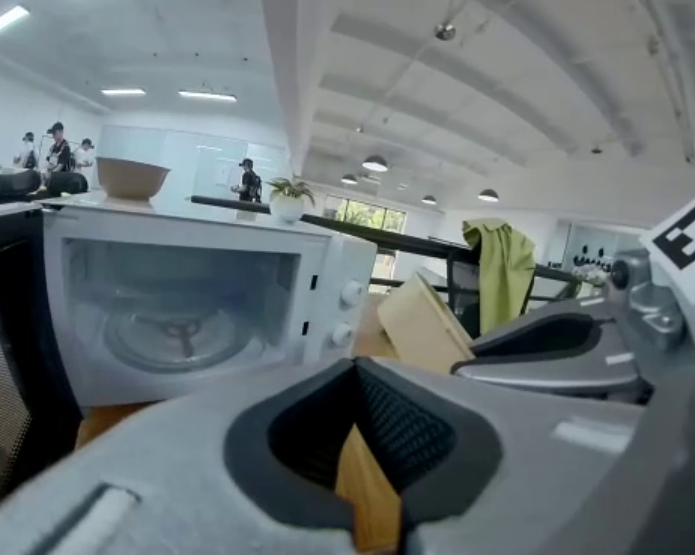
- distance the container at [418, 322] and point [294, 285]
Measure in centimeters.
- 21.4 cm
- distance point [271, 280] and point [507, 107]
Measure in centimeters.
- 459.2 cm
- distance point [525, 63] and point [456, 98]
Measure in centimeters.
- 143.1 cm
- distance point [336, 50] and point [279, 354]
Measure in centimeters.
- 409.4 cm
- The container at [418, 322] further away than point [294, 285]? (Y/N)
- N
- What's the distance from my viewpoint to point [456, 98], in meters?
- 2.970 m
